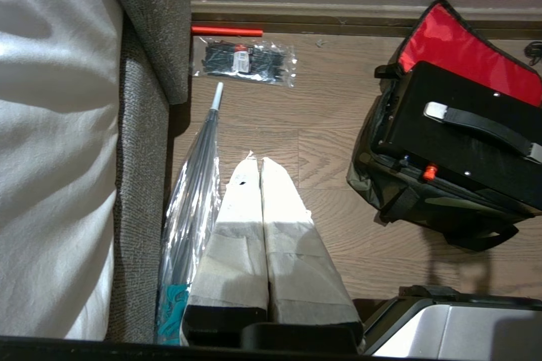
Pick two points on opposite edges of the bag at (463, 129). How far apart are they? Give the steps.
Actual span ≈ 42.2 cm
Edge pixels: (437, 231), (487, 41)
Span in pixels = √((487 - 437)² + (231 - 41)²) = 196 px
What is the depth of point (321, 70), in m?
0.735
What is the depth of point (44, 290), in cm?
21.7
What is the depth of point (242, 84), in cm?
73.5
